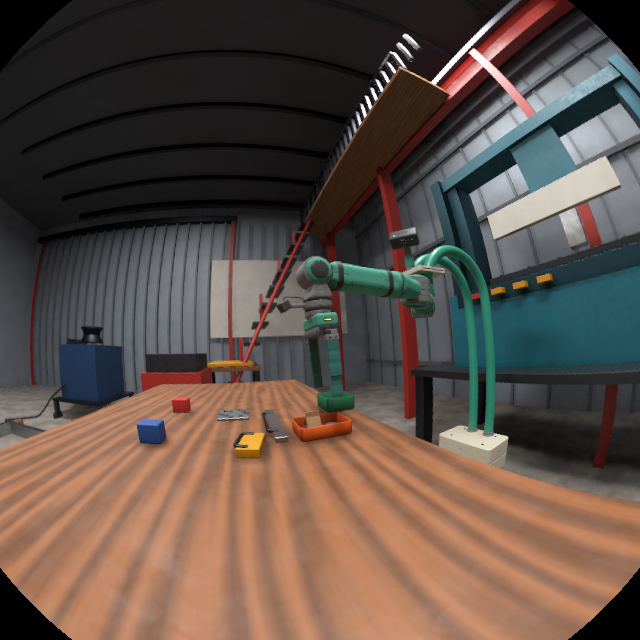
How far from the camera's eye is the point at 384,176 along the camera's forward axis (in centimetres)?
337.9

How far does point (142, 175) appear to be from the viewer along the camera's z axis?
3926 millimetres

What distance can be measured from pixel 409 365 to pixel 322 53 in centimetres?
470.9

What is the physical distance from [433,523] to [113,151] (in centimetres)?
636.4

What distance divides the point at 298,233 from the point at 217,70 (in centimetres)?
362.5

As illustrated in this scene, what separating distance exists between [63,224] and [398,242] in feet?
31.675

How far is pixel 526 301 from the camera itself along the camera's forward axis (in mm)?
1237

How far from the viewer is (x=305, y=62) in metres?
2.072

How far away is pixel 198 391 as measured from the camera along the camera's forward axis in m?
1.180

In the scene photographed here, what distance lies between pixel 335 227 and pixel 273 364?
146.97 inches

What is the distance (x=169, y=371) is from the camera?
2207mm

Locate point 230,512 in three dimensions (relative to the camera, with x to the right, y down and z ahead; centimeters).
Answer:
(-11.7, 25.2, 23.5)

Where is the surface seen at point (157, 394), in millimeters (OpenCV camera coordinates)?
(-834, 382, 1019)

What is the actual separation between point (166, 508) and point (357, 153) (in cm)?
409.0

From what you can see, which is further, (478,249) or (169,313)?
(169,313)

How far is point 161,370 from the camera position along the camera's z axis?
85.78 inches

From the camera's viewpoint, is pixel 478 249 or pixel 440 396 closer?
pixel 478 249

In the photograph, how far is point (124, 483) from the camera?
0.239m

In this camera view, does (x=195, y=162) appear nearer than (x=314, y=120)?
No

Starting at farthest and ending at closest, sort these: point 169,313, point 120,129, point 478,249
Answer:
point 169,313 → point 120,129 → point 478,249

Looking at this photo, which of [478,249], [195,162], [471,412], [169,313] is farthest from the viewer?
[169,313]

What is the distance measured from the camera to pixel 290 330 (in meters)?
6.178

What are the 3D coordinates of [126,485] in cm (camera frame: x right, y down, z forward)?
(-30.8, 26.4, 23.6)
